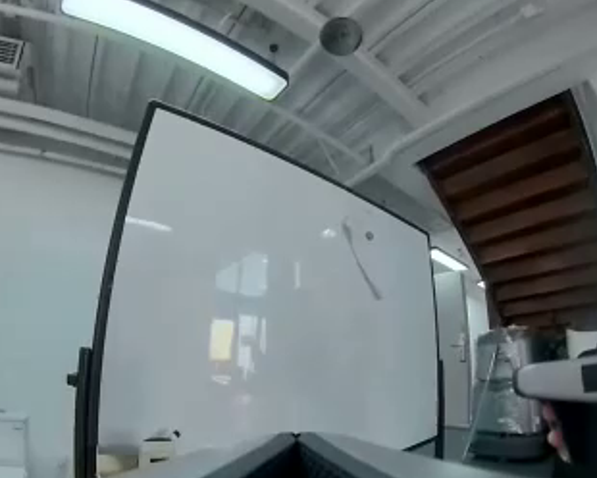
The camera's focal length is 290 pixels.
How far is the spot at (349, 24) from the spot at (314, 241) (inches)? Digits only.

41.9

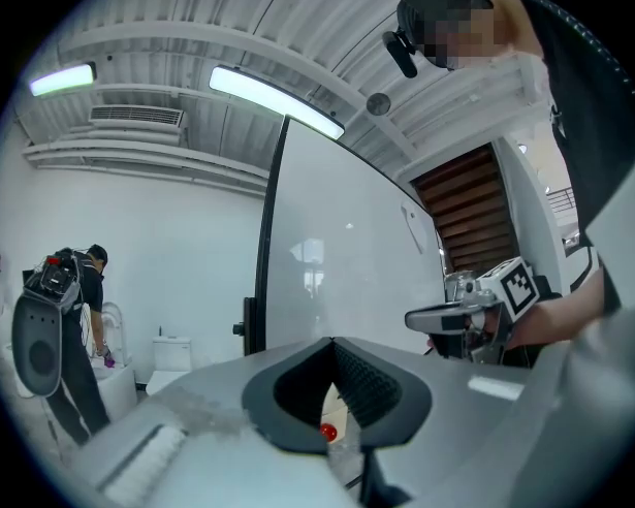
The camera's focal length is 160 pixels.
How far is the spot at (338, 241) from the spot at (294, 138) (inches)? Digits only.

13.4

